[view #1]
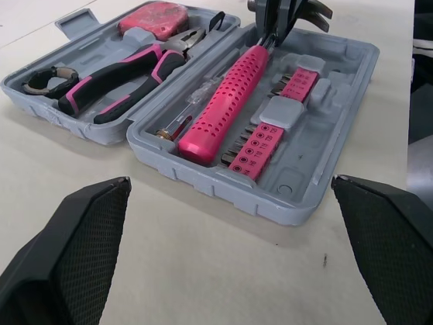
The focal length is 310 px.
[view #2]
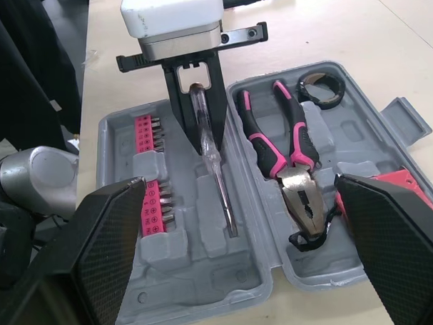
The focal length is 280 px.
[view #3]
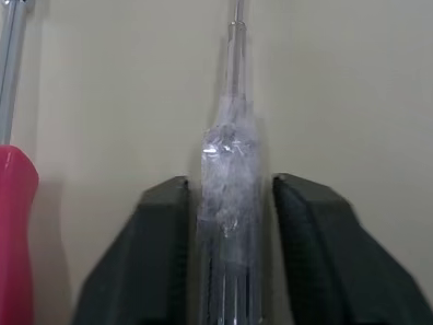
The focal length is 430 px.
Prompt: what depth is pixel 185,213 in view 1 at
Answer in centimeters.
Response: About 17.7 centimeters.

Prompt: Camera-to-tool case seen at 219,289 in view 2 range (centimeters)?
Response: The depth is 18.6 centimeters.

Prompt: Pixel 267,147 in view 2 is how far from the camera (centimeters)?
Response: I'd estimate 23.2 centimeters.

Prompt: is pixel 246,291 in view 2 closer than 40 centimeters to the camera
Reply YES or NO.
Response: YES.

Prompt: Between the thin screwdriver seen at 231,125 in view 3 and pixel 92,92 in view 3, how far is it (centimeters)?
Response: About 4.0 centimeters.

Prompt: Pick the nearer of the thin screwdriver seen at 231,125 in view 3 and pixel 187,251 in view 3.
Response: Should be pixel 187,251 in view 3.

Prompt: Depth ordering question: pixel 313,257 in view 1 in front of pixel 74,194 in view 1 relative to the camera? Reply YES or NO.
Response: NO.

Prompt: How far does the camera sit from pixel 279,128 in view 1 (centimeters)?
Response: 19.9 centimeters, roughly.

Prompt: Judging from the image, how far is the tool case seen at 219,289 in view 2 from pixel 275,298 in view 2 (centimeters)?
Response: That's roughly 3.7 centimeters.

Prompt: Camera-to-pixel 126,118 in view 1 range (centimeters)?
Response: I'd say 20.2 centimeters.

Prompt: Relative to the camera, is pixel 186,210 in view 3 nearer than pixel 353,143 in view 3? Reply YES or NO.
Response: YES.

